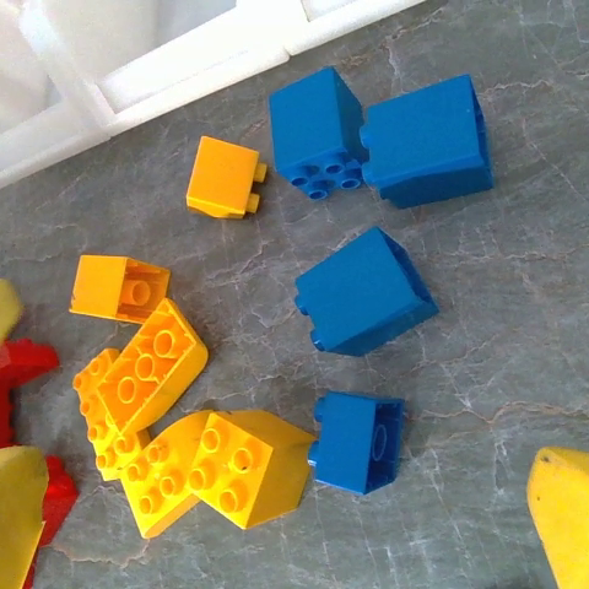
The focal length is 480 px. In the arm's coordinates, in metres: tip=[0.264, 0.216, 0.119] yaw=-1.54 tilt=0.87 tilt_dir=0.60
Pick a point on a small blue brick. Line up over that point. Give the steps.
Small blue brick: at (356, 443)
Spot straight below the gripper: (439, 441)
Offset right in the picture ≈ -0.019 m
Offset up in the picture ≈ 0.001 m
Picture right, in the arm's axes = (cos(yaw), sin(yaw)) = (cos(-1.54), sin(-1.54)) = (0.031, -1.000)
Picture up, in the arm's axes = (-sin(yaw), cos(yaw)) = (1.000, 0.031)
Move = offset right × picture right + offset up × picture up = -0.019 × (0.031, -1.000) + 0.001 × (1.000, 0.031) = (0.000, 0.019) m
Target = tip + move = (0.264, 0.216) + (0.000, 0.019) = (0.264, 0.235) m
Distance to move = √(0.000² + 0.019²) = 0.019 m
Lined up before moving (within 0.02 m)? 0.019 < 0.02, so yes
